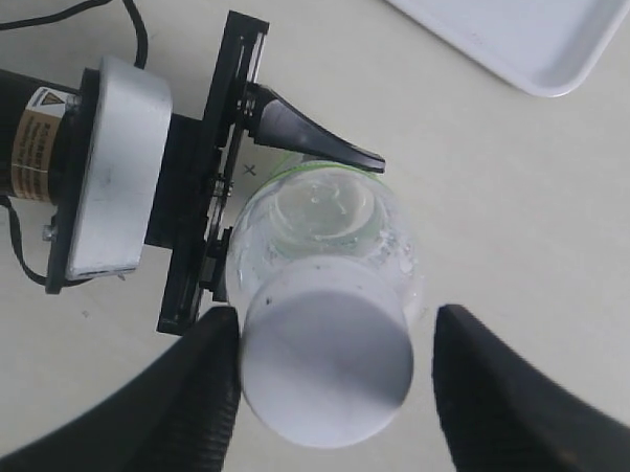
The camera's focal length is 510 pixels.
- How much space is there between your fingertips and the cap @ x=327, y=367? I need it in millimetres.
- Approximately 19 millimetres.
